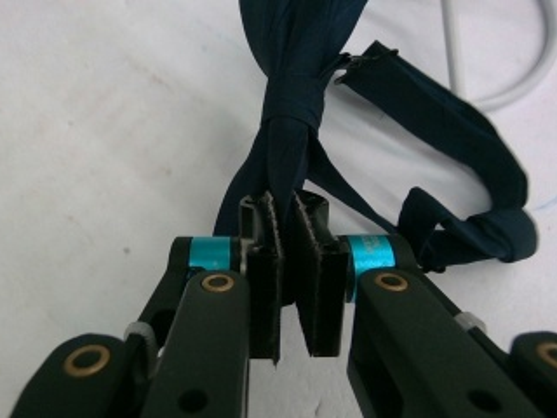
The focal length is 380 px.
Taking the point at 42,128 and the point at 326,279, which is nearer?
the point at 326,279

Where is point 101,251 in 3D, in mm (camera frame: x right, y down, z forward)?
(-66, 16, 136)

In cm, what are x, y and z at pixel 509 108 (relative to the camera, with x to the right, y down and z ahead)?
(10.2, -4.5, 17.9)

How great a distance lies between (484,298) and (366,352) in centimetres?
9.0

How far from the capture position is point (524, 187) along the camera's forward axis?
0.517 ft

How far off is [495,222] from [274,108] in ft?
0.30

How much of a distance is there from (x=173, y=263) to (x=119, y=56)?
5.25 inches

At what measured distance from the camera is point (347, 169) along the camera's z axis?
0.16 m

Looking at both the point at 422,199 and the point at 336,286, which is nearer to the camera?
the point at 336,286

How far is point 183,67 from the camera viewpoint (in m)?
0.17

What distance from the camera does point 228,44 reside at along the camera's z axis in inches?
7.09

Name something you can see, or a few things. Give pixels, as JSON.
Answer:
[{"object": "dark navy bow tie", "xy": [291, 114]}]

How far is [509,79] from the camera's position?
0.606 ft

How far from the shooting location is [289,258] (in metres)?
0.10

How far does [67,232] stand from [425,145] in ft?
0.49

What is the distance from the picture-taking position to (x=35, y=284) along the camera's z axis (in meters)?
0.13

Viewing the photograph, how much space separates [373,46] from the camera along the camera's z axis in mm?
166

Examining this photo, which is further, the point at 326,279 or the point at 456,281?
the point at 456,281
